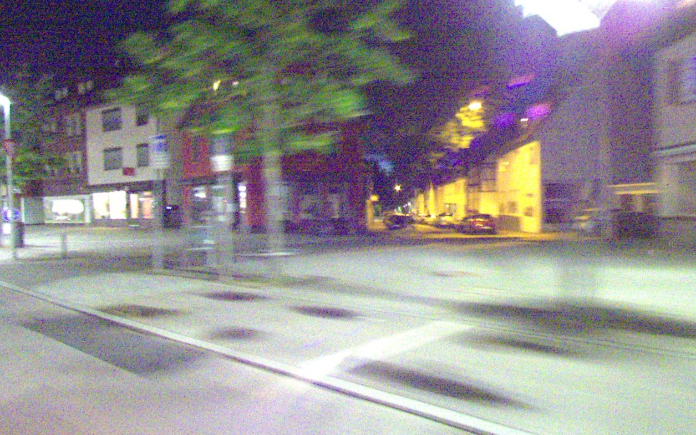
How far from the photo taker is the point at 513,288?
859 cm

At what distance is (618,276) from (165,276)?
8.90 m

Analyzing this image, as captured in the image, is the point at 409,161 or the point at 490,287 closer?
the point at 490,287

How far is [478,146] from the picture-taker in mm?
54592

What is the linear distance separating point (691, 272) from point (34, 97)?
26.9 m

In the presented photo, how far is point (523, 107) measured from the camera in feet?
127

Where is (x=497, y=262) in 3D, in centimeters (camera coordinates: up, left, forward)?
(-98, -331, 1194)

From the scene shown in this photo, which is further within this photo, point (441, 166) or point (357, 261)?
point (441, 166)

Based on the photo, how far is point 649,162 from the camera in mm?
33375

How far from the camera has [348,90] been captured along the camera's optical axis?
1053 cm

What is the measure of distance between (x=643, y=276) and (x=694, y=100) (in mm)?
10866

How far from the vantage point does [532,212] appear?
35.7 m

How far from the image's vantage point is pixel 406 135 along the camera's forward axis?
105 feet

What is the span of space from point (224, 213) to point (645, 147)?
102ft

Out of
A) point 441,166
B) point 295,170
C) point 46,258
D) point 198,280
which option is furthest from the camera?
point 441,166

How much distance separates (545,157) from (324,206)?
14.3m

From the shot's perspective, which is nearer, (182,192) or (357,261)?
(357,261)

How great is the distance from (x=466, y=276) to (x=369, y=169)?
146 ft

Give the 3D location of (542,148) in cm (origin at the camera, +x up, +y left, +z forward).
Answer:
(424, -1238, 3406)

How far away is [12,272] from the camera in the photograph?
44.5 ft

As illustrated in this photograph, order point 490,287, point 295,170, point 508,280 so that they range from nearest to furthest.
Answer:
point 490,287 < point 508,280 < point 295,170

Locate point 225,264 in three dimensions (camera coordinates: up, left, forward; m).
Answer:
(-1.13, 3.00, 14.24)

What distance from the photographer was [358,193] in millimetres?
34275
